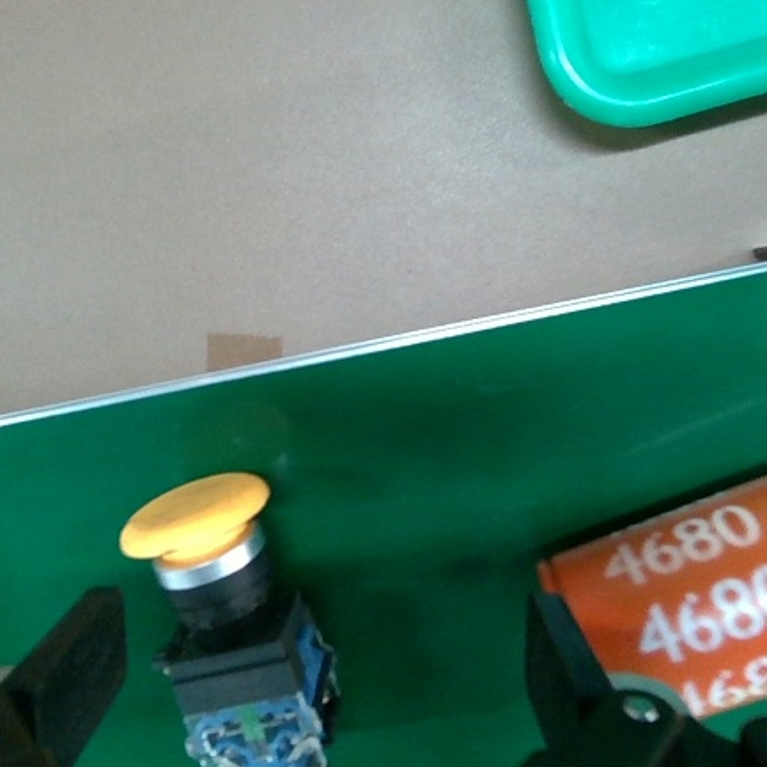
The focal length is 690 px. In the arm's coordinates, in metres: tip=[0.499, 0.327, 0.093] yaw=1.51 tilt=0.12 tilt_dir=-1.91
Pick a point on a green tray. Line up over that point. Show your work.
Green tray: at (658, 25)
Going straight down, the gripper lands at: (349, 564)
Gap right in the picture ≈ 0.099 m
Gap up in the picture ≈ 0.167 m
Picture right, in the arm's axes = (cos(yaw), sin(yaw)) = (cos(1.51), sin(1.51)) = (0.061, 0.998)
Picture up, in the arm's axes = (-sin(yaw), cos(yaw)) = (-0.998, 0.061)
Move = gap right × picture right + gap up × picture up = 0.099 × (0.061, 0.998) + 0.167 × (-0.998, 0.061) = (-0.161, 0.109) m
Target = tip + move = (0.499, 0.327) + (-0.161, 0.109) = (0.338, 0.436) m
Length of the move = √((-0.161)² + 0.109²) = 0.194 m
Lined up before the move (within 0.02 m)? 0.194 ≥ 0.02, so no
